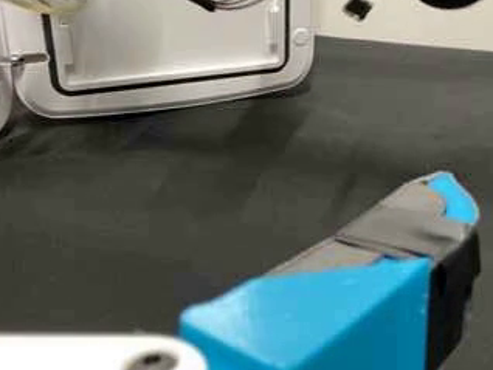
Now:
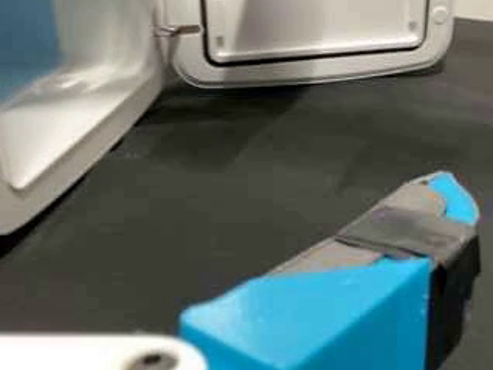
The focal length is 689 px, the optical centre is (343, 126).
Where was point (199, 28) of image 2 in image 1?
[45, 56]
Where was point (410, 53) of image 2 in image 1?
[273, 74]
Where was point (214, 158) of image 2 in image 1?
[60, 192]
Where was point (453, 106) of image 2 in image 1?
[313, 125]
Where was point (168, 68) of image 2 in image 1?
[13, 99]
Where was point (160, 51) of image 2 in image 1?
[4, 81]
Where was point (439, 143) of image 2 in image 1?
[296, 163]
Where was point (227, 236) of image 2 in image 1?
[65, 273]
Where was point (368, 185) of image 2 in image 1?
[220, 210]
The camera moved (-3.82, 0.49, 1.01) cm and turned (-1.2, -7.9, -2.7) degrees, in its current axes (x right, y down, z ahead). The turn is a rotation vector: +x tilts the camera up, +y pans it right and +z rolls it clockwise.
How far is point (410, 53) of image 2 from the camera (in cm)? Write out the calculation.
Match in image 1: (273, 74)
Lens distortion: small
Without the rotation = (273, 74) rotated by (1.2, 7.9, 2.7) degrees = (371, 59)
Disparity in x = 371 - 410 = -39 px
Pixels from centre = 371 - 343 = 28 px
Depth = (focal length × move right - pixels from centre × move ahead) / disparity = (689 × (-3.82) - 28 × 1.01) / (-39) = (-2631.98 - 28.28) / (-39) = -2660.26 / (-39) = 68.2 cm
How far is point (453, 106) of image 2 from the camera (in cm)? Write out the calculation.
Match in image 1: (313, 125)
Lens distortion: small
Without the rotation = (313, 125) rotated by (1.2, 7.9, 2.7) degrees = (409, 111)
Disparity in x = 409 - 453 = -44 px
Pixels from centre = 409 - 343 = 66 px
Depth = (focal length × move right - pixels from centre × move ahead) / disparity = (689 × (-3.82) - 66 × 1.01) / (-44) = (-2631.98 - 66.66) / (-44) = -2698.64 / (-44) = 61.3 cm
